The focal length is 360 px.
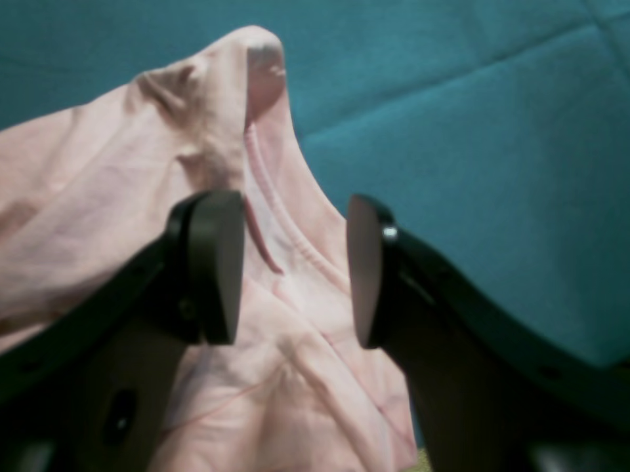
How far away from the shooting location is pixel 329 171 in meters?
0.19

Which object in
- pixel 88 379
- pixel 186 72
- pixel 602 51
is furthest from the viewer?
pixel 602 51

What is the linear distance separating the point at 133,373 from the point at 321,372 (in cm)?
10.2

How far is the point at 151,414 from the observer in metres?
0.08

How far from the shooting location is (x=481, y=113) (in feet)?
0.69

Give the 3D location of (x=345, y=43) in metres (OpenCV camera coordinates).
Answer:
(0.017, -0.112, 0.210)

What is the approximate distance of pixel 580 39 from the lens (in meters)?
0.22

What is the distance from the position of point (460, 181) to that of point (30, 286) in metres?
0.21

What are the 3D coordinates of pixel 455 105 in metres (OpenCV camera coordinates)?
(0.079, -0.074, 0.209)

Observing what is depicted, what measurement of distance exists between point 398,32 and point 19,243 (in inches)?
8.83

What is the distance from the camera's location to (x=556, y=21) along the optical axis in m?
0.22

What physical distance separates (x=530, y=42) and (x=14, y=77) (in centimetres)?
29.8

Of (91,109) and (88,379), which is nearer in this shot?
(88,379)

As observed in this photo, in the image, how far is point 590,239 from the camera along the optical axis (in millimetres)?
202

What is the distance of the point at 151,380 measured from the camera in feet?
0.26

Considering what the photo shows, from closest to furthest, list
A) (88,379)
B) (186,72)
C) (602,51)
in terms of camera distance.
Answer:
(88,379) → (186,72) → (602,51)

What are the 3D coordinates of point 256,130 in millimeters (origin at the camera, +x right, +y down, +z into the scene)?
(-32, -57, 192)

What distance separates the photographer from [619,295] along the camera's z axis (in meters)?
0.20

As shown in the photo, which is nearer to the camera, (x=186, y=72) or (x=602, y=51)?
(x=186, y=72)

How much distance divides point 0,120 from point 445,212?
0.811 feet

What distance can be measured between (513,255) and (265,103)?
153mm

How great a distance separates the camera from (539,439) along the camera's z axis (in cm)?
5.3
